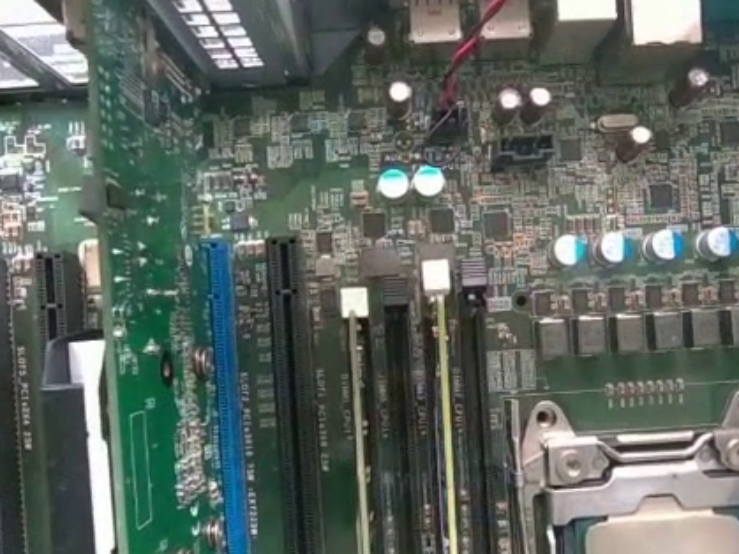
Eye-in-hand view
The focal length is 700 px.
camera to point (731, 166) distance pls 19 centimetres
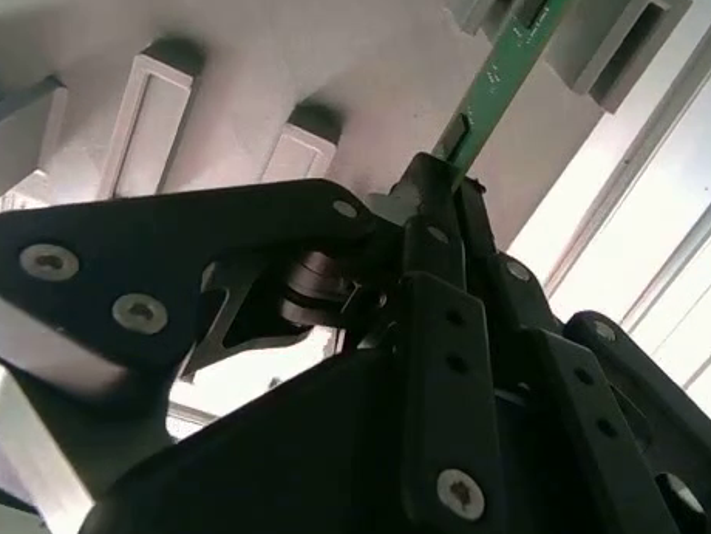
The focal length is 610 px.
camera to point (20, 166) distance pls 20 centimetres
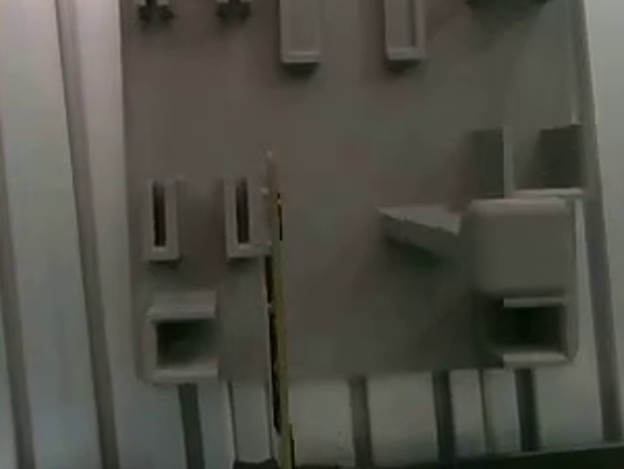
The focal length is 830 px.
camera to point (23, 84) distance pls 37 centimetres
